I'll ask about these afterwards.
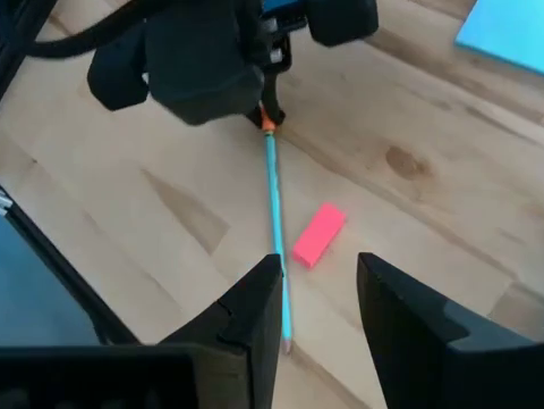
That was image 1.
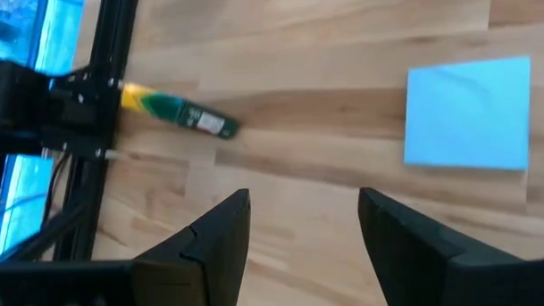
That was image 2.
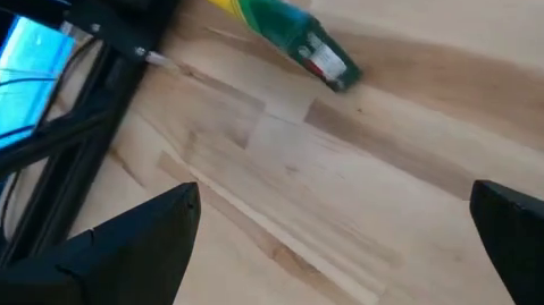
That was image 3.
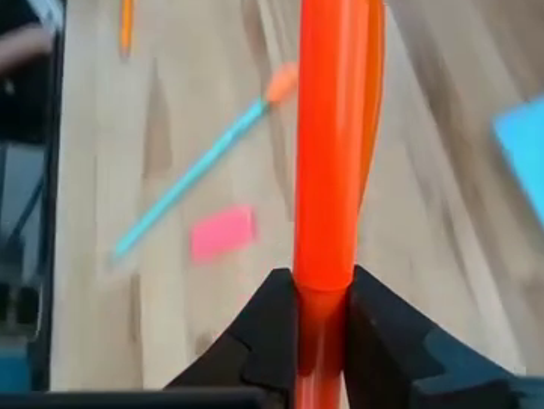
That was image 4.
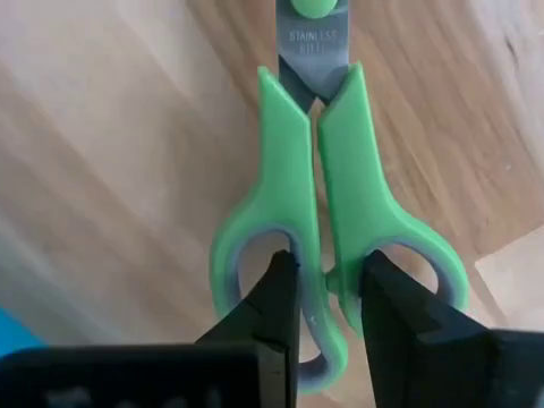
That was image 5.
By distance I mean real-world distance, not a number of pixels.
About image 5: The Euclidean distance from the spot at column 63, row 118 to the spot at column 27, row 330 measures 83 mm.
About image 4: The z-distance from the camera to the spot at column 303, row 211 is 88 mm.
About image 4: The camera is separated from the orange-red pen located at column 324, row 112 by 83 mm.
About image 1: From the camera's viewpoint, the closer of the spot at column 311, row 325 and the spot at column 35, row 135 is the spot at column 311, row 325.
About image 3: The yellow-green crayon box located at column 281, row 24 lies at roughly 215 mm from the camera.
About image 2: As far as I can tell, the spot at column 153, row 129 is 401 mm from the camera.
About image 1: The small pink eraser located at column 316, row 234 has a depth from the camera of 275 mm.
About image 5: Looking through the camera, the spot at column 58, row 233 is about 122 mm away.
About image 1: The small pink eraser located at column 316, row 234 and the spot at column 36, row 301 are 308 mm apart.
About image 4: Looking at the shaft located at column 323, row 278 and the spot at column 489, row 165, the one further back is the spot at column 489, row 165.
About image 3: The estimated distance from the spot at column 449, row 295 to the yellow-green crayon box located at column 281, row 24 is 185 mm.
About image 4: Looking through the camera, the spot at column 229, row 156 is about 336 mm away.
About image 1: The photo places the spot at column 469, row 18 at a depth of 252 mm.
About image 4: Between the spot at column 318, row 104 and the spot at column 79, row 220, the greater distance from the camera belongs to the spot at column 79, row 220.
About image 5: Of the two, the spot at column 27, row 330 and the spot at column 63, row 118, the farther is the spot at column 27, row 330.
